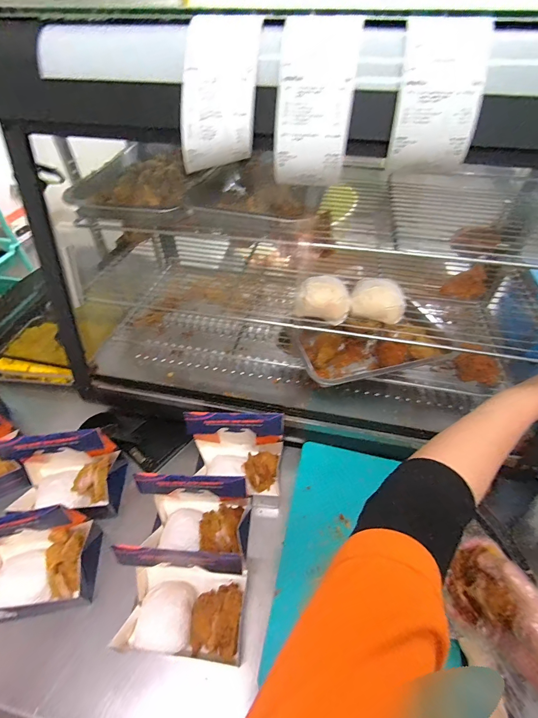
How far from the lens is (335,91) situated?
357 mm

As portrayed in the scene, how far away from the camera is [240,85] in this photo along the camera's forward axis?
1.186ft

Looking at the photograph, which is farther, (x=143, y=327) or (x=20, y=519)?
(x=143, y=327)

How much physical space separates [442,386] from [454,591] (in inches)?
14.19

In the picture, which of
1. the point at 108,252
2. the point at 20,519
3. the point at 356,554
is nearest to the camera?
the point at 356,554

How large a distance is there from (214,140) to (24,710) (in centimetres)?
76.7

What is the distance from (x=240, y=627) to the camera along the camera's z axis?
0.473 meters

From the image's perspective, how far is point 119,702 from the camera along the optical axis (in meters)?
0.454

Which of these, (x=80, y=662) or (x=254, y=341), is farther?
(x=254, y=341)

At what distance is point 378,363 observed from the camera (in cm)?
63.6

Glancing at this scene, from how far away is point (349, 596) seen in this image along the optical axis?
7.96 inches

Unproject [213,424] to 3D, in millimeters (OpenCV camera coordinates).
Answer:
(-100, 118, 596)

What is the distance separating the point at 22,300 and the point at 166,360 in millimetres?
623

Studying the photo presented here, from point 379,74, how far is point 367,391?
0.481 meters

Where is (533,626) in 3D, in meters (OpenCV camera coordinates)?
(0.263, 0.266, 0.326)

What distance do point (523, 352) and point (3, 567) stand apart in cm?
89.2

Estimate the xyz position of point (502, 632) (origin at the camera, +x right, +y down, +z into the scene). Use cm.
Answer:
(25.3, 29.7, 35.7)

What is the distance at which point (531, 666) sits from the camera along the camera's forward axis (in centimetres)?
33.2

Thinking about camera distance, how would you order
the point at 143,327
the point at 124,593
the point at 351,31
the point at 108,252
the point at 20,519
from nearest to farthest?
the point at 351,31 → the point at 20,519 → the point at 124,593 → the point at 108,252 → the point at 143,327

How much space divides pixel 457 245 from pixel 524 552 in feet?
2.070

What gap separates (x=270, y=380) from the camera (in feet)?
2.250

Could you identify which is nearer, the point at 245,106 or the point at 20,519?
the point at 245,106

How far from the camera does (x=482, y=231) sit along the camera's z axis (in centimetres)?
71.8
